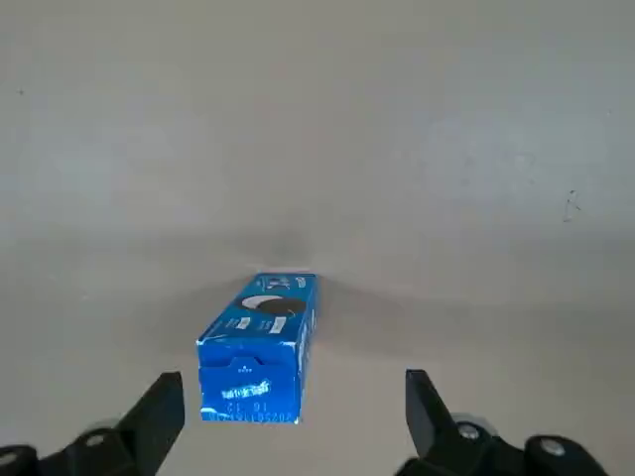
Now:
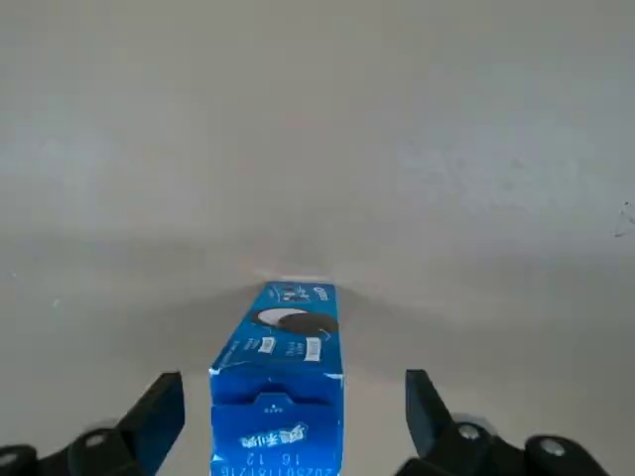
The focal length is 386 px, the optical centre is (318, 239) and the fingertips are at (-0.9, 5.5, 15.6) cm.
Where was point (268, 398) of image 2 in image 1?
[240, 361]
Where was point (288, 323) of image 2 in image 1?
[265, 307]
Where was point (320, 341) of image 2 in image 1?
[286, 319]
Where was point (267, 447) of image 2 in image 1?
[242, 398]
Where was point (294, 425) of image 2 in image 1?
[261, 381]
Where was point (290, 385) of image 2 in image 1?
[256, 351]
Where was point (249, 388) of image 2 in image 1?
[226, 354]
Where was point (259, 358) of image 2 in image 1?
[235, 332]
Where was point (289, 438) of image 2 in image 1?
[258, 391]
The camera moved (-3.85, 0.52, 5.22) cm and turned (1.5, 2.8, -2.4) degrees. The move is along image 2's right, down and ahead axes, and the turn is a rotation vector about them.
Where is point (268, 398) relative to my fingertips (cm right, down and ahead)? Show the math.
In image 1: (240, 361)
Lens distortion: small
Without the rotation = (240, 361) rotated by (-1.5, -2.8, 2.4) degrees = (214, 370)
Disparity in x = 214 - 268 = -54 px
Pixels from centre = 214 - 318 = -104 px
Depth = (focal length · move right - pixels from centre · move ahead) / disparity = (386 · (-3.85) - (-104) · 5.22) / (-54) = (-1486.1 - (-542.88)) / (-54) = -943.22 / (-54) = 17.5 cm
Right of the camera = (x - centre x) · depth / focal length = (268 - 318) · 17.5 / 386 = -2.3 cm
Down from the camera = (y - centre y) · depth / focal length = (398 - 239) · 17.5 / 386 = 7.2 cm
From the fingertips = (right, down, depth) - fingertips = (-2.3, 7.2, 17.5) - (-0.9, 5.5, 15.6) = (-1.4, 1.7, 1.9) cm
Would the fingertips close on that exact spot? no
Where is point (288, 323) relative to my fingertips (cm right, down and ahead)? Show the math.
In image 1: (265, 307)
Lens distortion: small
Without the rotation = (265, 307) rotated by (-1.5, -2.8, 2.4) degrees = (242, 315)
Disparity in x = 242 - 288 = -46 px
Pixels from centre = 242 - 318 = -76 px
Depth = (focal length · move right - pixels from centre · move ahead) / disparity = (386 · (-3.85) - (-76) · 5.22) / (-46) = (-1486.1 - (-396.72)) / (-46) = -1089.38 / (-46) = 23.7 cm
Right of the camera = (x - centre x) · depth / focal length = (288 - 318) · 23.7 / 386 = -1.8 cm
Down from the camera = (y - centre y) · depth / focal length = (323 - 239) · 23.7 / 386 = 5.2 cm
From the fingertips = (right, down, depth) - fingertips = (-1.8, 5.2, 23.7) - (-0.9, 5.5, 15.6) = (-0.9, -0.3, 8.1) cm
Would the fingertips close on that exact spot? no
